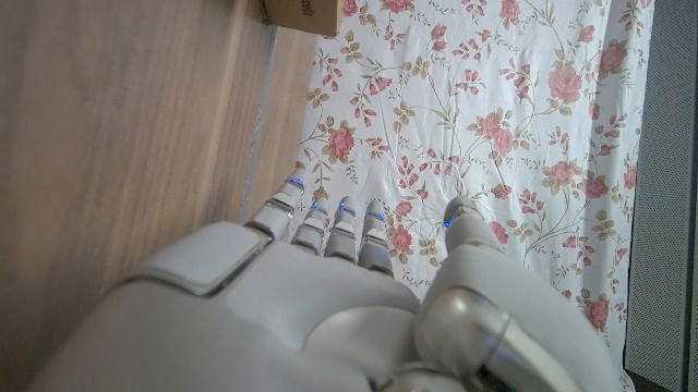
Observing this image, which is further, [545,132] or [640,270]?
[640,270]

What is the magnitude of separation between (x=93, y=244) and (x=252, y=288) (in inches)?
3.19

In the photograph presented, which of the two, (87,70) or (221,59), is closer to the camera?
(87,70)

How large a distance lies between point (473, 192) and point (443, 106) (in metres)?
0.202

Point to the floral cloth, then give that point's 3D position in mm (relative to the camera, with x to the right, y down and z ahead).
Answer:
(480, 99), at (304, -232, 580)

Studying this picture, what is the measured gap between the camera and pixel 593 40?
0.593 m

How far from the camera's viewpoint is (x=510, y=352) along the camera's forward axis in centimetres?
4.7

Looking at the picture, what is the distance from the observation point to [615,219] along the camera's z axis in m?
0.597

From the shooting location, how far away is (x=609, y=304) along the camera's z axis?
0.597m

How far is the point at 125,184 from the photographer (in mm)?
103

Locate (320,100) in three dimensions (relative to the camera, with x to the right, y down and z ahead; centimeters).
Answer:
(-7.4, -21.5, 54.2)

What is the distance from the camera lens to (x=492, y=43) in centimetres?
58.4

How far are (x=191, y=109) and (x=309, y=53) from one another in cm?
39.4

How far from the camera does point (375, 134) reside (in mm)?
554

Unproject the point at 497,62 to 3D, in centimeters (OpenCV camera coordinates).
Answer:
(34.9, -31.7, 58.5)

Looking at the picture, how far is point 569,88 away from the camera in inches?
23.27

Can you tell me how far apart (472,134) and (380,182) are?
24.8cm

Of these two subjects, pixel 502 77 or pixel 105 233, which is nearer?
pixel 105 233
